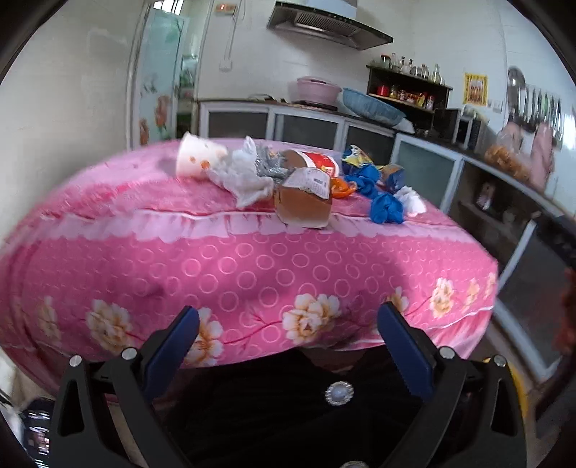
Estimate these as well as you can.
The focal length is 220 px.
Can you estimate how far the surface at [307, 369] is from the pink floral cloth at [251, 266]? Answer in a sentence.
Answer: The pink floral cloth at [251, 266] and the surface at [307, 369] sit about 4.3 in from each other.
Please tell me whether the pink floral cloth at [251, 266] or the surface at [394, 78] is farther from the camera. Answer in a sentence.
Answer: In terms of distance to the camera, between the pink floral cloth at [251, 266] and the surface at [394, 78] the larger belongs to the surface at [394, 78].
What's the range from the camera to the surface at [133, 225]? Answer in a sentence.
Answer: Measured from the camera, the surface at [133, 225] is 7.6 in away.
The surface at [164, 186] from the surface at [351, 81], distance? Answer in a sentence.
Answer: The actual distance between the surface at [164, 186] and the surface at [351, 81] is close to 82.8 in.
What's the range from the camera to the surface at [351, 81]? Answer in a sentence.
Answer: In camera coordinates, the surface at [351, 81] has a depth of 63.0 in.
Say whether the surface at [164, 186] sits closer to the lens than the surface at [115, 267] does.
Answer: No.
What depth would a depth sensor at the camera report for the surface at [264, 340]? Use a full sentence.
Answer: The distance between the camera and the surface at [264, 340] comes out to 6.6 in.
